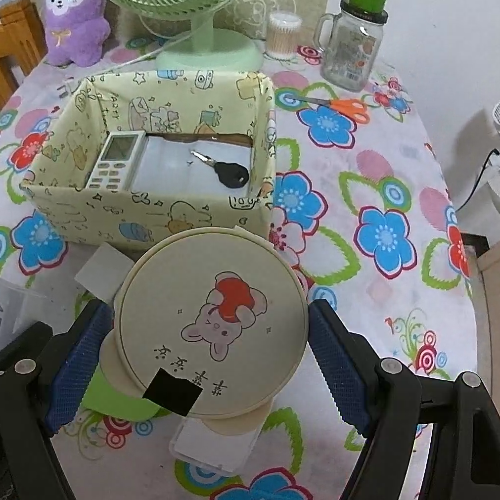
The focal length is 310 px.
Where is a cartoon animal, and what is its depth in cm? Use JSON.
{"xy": [234, 306], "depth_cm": 11.1}
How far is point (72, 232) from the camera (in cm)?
26.6
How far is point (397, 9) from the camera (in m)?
0.376
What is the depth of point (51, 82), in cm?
45.4
